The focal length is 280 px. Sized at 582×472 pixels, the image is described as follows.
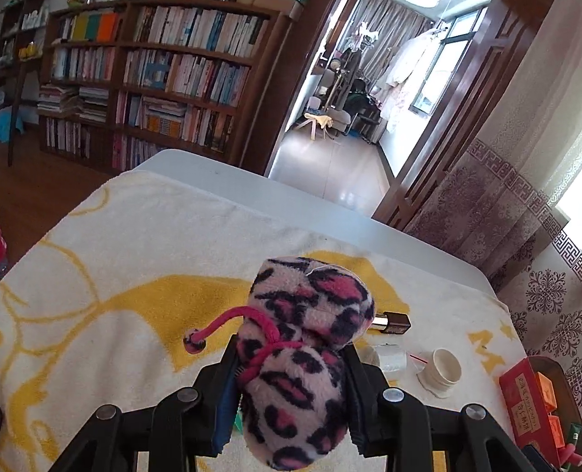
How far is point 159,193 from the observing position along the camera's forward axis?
0.359m

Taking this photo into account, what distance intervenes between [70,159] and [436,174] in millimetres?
2221

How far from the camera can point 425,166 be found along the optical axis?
1.235 meters

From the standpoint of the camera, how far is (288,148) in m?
2.849

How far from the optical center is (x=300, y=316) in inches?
3.84

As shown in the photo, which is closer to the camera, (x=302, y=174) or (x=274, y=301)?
(x=274, y=301)

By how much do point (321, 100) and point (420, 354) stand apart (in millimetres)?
3857

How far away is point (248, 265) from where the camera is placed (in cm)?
31.1

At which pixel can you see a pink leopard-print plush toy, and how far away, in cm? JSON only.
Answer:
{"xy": [310, 308], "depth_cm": 9.9}

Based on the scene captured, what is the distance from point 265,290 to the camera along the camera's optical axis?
107 millimetres

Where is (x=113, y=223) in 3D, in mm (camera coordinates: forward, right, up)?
(281, -207, 20)

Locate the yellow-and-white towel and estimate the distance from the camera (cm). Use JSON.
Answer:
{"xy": [127, 267], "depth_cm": 24.3}

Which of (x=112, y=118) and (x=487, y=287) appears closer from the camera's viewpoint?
(x=487, y=287)

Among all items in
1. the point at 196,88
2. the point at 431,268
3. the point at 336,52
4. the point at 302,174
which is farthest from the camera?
the point at 336,52

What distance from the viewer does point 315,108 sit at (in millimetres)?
3356

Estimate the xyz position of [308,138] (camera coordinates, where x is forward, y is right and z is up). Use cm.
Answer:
(332.6, 20.8, 121.5)

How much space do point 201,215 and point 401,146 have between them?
3.570 m

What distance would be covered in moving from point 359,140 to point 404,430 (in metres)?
4.649

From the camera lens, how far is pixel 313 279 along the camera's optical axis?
0.107 m
